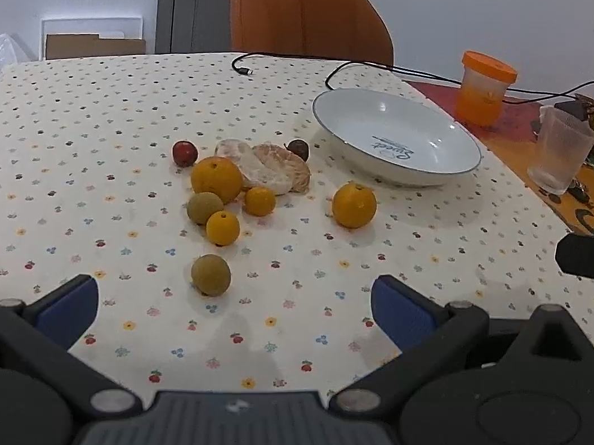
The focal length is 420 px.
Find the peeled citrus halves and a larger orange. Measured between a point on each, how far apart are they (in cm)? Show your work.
Peeled citrus halves: at (269, 163), depth ≈ 39.5 cm
Larger orange: at (217, 180), depth ≈ 33.6 cm
Offset in the image plane ≈ 4.9 cm
Depth offset = 39.5 - 33.6 = 5.9 cm
Straight-line distance = √(offset in the image plane² + depth offset²) = √(4.9² + 5.9²) = 7.7 cm
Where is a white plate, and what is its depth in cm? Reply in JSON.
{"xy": [396, 136], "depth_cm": 49.9}
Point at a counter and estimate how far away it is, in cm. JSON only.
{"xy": [16, 198], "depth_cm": 32.3}
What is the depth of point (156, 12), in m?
1.711
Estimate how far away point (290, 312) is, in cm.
26.1
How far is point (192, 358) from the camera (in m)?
0.225
